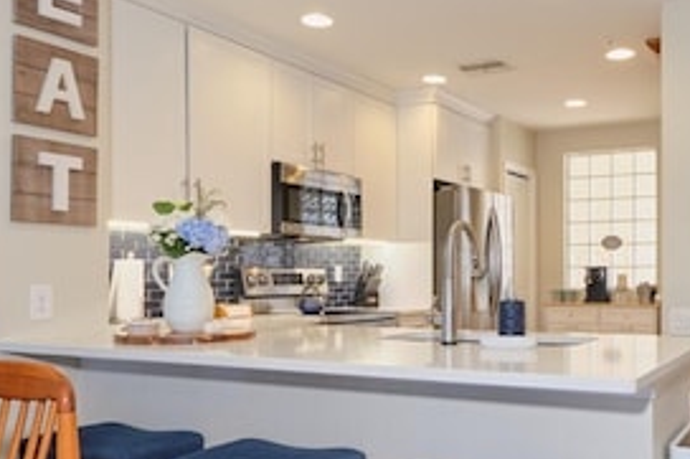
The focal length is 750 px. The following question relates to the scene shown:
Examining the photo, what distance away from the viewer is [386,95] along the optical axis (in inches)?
201

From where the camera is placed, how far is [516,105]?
5493 mm

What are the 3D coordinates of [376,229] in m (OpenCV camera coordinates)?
(0.24, 0.00, 4.99)

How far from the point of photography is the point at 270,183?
4159mm

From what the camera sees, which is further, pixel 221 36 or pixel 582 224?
pixel 582 224

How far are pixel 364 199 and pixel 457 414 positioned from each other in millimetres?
2898

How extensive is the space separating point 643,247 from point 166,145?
4165 mm

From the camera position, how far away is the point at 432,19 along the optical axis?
366cm

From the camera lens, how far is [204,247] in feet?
8.63

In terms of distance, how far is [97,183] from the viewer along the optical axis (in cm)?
298

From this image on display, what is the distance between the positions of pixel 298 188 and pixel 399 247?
1.28m

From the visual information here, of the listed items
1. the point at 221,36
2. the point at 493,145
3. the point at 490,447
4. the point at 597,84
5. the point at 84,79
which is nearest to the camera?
the point at 490,447

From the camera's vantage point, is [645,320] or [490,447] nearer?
[490,447]

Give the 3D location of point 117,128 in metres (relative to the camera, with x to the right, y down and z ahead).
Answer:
(-0.90, -0.41, 3.39)

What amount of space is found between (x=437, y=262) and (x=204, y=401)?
288 cm

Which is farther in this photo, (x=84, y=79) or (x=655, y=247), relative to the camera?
(x=655, y=247)

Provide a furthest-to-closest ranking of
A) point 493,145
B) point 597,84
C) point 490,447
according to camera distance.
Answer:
point 493,145 > point 597,84 > point 490,447

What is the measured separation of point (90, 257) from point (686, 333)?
7.93 ft

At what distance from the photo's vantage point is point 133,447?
7.69 ft

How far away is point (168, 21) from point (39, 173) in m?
1.16

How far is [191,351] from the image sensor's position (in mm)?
2309

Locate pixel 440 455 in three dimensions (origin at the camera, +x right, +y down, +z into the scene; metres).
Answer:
(0.27, 0.64, 2.10)

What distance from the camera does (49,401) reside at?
1.31 m
